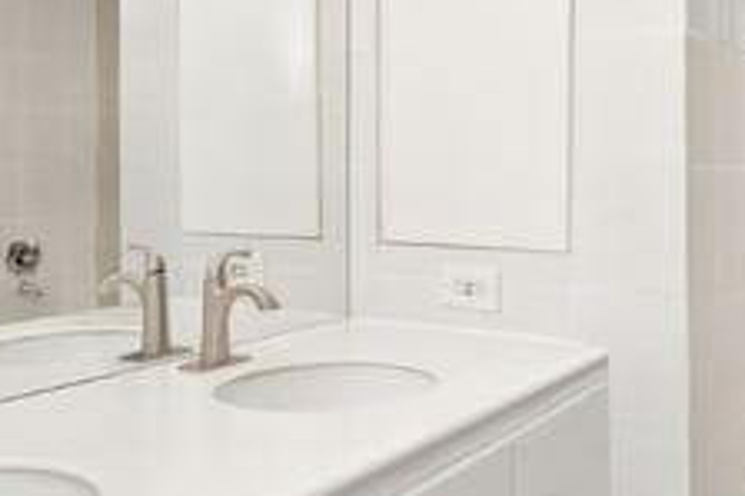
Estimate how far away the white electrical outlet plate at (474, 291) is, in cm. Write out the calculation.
Endpoints: (439, 288), (502, 288)
Real span ≈ 12.3 cm
Span in pixels = 502 − 439 = 63 px
Focal length ≈ 980 px
Depth = focal length × real span ÷ span in pixels = 980 × 12.3 ÷ 63 = 191.3 cm
